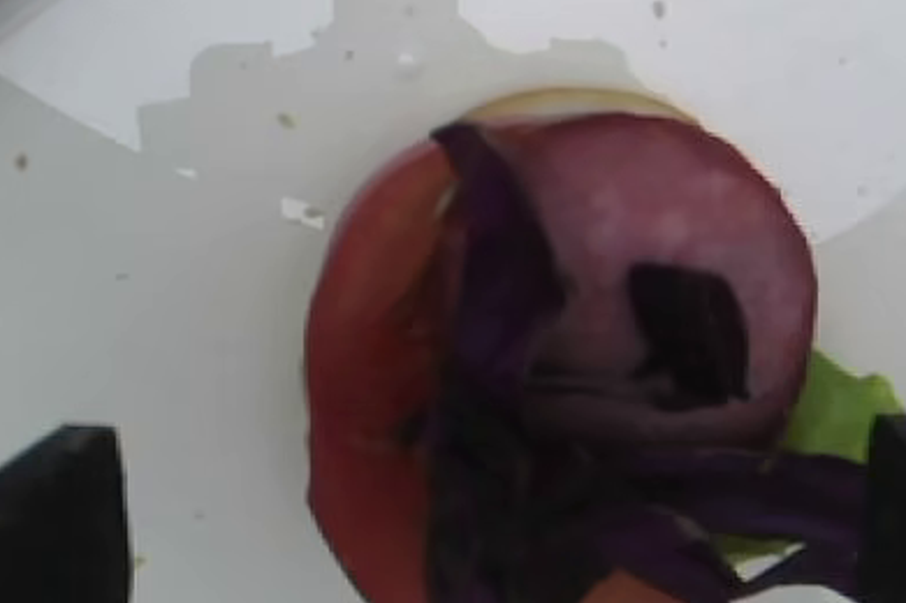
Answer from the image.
Question: Left or right: where is the meat patty at pixel column 673, row 237 relative to the jaws?
Answer: Right

Question: Looking at the image, is the tomato slice at pixel column 364, row 432 situated on the gripper's left or right?
Answer: Left

Question: If the hand keeps moving straight where it points, how far until the fingertips are level with the tomato slice at pixel column 364, row 432?
Answer: 2.0 in

Question: Is the gripper going to be short of the meat patty at pixel column 673, row 237 even after moving 3 in in the direction it points? Answer yes or no.
Answer: No

Question: Given the wrist camera frame, should the end effector be moved up or down to point directly at the meat patty at pixel column 673, row 237?
Answer: Up

